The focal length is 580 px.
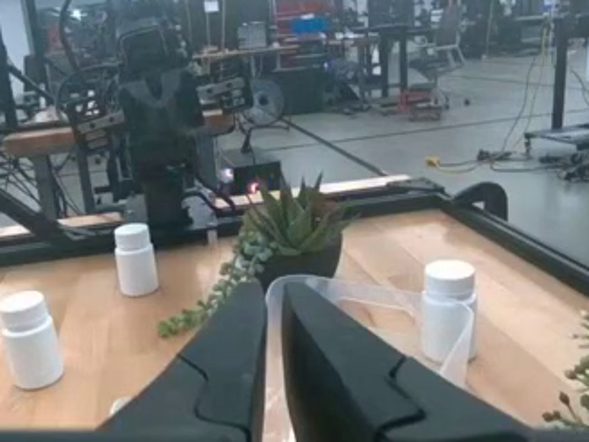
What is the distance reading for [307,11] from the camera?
4586 mm

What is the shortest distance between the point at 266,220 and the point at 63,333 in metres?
0.222

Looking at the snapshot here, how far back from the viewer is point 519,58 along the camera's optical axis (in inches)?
193.56

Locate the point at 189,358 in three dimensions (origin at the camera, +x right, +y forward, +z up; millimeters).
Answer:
(-13, 73, -17)

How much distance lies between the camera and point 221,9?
4403mm

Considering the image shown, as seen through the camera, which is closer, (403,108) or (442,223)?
(442,223)

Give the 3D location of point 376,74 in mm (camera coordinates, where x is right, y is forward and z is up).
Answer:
(645, 4826, 1182)

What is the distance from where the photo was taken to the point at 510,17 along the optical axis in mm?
4856

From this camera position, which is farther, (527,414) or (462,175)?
(462,175)

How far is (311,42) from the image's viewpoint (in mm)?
4650

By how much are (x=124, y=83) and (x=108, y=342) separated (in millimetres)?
252

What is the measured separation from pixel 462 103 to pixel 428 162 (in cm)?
137.1

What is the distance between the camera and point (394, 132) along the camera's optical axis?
4.633m

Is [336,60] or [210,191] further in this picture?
[336,60]

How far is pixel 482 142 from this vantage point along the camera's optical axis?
4.201m

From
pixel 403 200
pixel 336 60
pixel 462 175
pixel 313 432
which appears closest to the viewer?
pixel 313 432

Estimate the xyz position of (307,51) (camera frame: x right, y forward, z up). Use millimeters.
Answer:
(96, 4666, 1343)

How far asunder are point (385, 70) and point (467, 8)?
79.5 centimetres

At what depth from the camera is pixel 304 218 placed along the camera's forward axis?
1.723 ft

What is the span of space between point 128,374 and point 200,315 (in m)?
0.098

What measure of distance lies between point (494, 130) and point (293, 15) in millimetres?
1741

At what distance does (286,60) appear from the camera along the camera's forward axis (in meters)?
4.639

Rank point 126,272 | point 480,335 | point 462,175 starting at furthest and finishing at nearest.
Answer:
point 462,175 > point 126,272 > point 480,335
